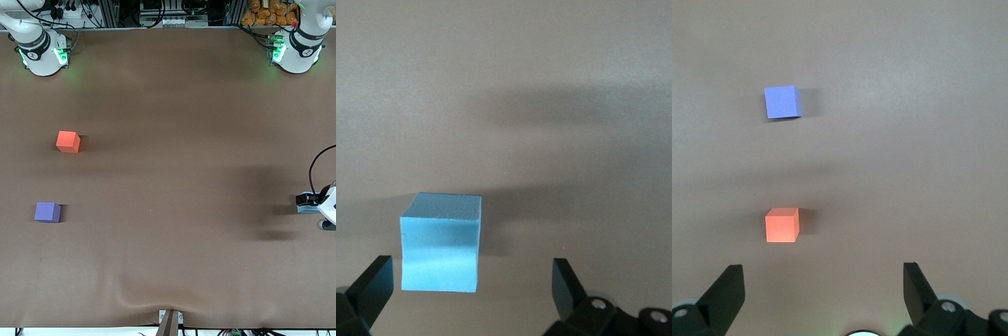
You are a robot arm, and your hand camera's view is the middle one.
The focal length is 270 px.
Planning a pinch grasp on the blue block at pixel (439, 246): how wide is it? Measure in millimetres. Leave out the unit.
56
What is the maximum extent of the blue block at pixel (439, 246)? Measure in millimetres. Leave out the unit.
80
